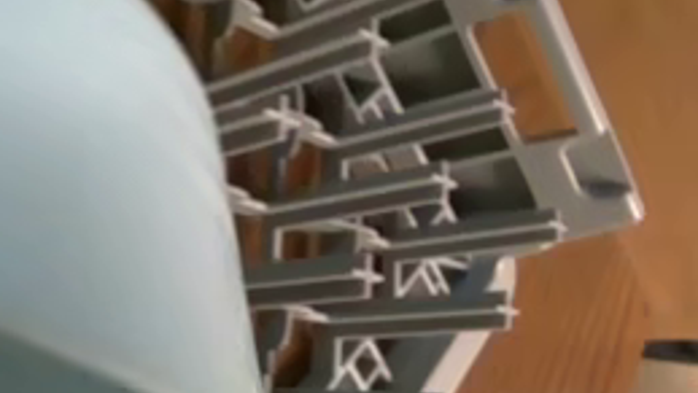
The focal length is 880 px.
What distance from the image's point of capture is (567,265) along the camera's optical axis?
555 millimetres

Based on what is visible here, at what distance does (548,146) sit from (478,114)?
0.07 m

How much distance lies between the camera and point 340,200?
32.4 centimetres

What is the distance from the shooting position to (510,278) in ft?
1.43

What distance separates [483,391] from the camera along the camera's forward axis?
0.46 meters

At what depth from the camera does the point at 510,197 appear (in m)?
0.41

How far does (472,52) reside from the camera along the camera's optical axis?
0.38 meters

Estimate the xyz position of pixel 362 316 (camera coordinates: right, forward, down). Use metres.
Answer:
(0.004, 0.344, 0.046)

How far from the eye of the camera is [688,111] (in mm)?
532

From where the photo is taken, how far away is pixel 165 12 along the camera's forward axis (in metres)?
0.32

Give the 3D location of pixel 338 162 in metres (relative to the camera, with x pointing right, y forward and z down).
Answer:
(-0.006, 0.371, -0.014)

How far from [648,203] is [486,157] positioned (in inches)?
8.70

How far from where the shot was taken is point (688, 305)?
2.038 feet

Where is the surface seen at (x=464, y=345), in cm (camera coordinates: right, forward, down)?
(5.0, 39.9, 6.6)
